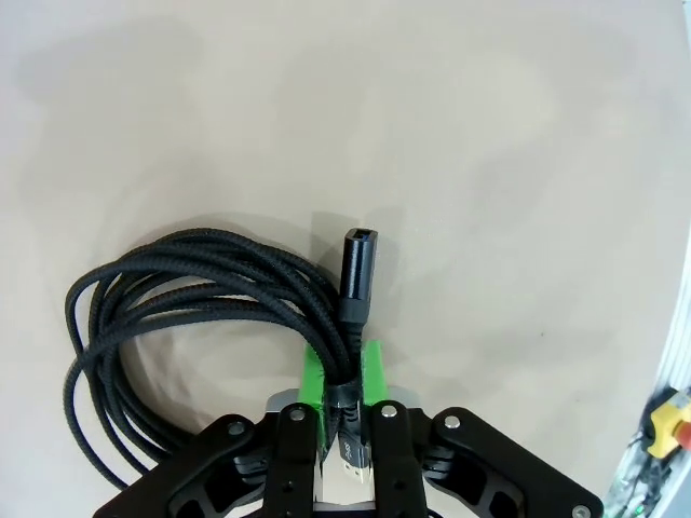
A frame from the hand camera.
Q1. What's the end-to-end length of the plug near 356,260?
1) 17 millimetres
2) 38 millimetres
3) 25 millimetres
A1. 2) 38 millimetres

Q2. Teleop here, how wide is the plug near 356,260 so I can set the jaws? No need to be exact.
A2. 10 millimetres

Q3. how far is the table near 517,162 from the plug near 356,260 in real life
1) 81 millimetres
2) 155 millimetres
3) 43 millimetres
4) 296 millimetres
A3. 1) 81 millimetres

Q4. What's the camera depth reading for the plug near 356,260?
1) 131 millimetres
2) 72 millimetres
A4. 1) 131 millimetres

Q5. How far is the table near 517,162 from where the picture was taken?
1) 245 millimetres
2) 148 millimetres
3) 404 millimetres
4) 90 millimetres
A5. 2) 148 millimetres

